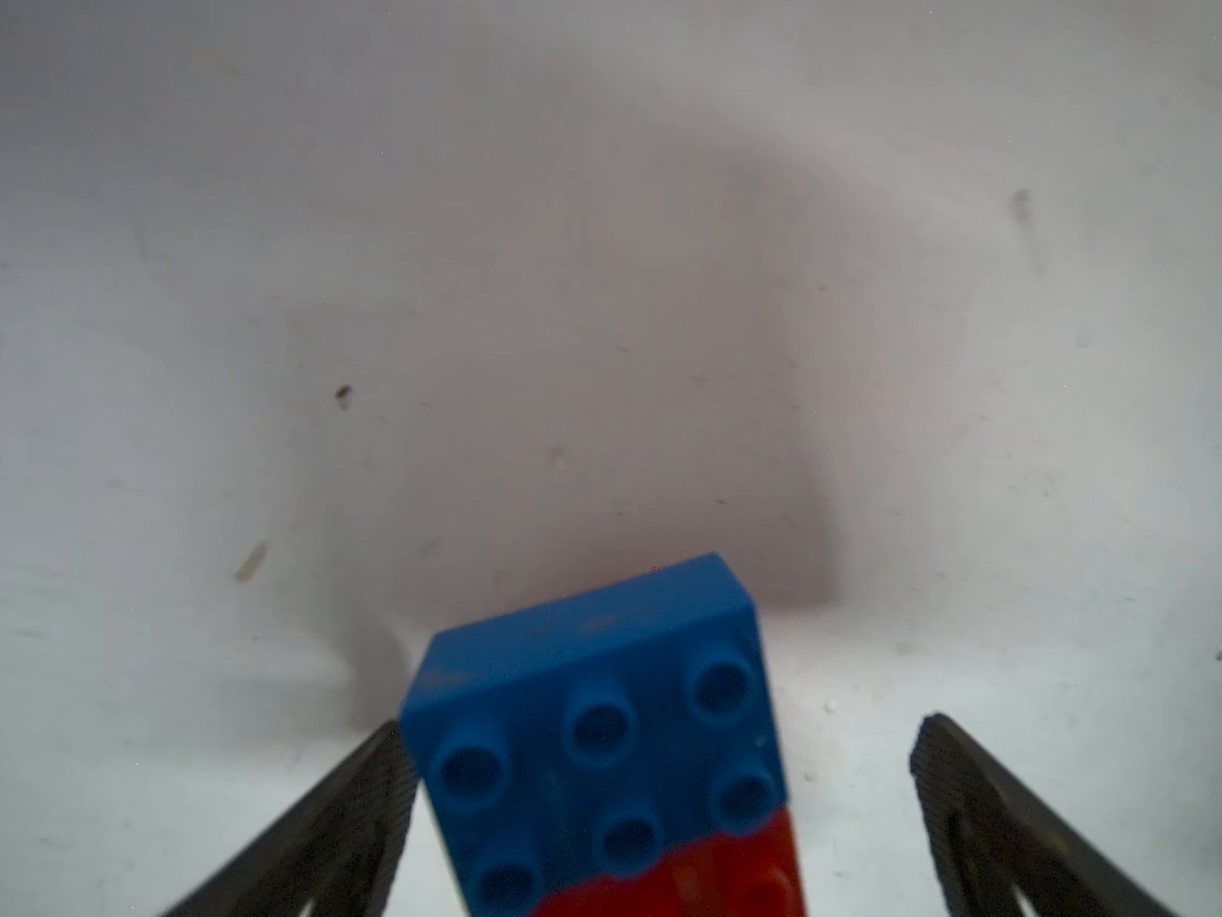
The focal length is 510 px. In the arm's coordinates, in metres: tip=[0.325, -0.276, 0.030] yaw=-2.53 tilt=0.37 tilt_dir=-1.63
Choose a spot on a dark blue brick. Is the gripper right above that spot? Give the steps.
Dark blue brick: pixel (605, 761)
Going straight down, the gripper lands at: (660, 739)
Offset right in the picture ~ -0.013 m
Offset up in the picture ~ 0.015 m (as if seen from straight overhead; perspective puts the point's pixel below the landing spot)
Picture right, in the arm's axes = (cos(yaw), sin(yaw)) = (cos(-2.53), sin(-2.53)) = (-0.819, -0.574)
Picture up, in the arm's axes = (-sin(yaw), cos(yaw)) = (0.574, -0.819)
Move = offset right * picture right + offset up * picture up = -0.013 * (-0.819, -0.574) + 0.015 * (0.574, -0.819) = (0.019, -0.005) m
Target = tip + move = (0.325, -0.276) + (0.019, -0.005) = (0.344, -0.281) m
Length of the move = sqrt(0.019**2 + (-0.005)**2) = 0.01965 m
Lined up (within 0.02 m)? 0.01965 < 0.02, so yes
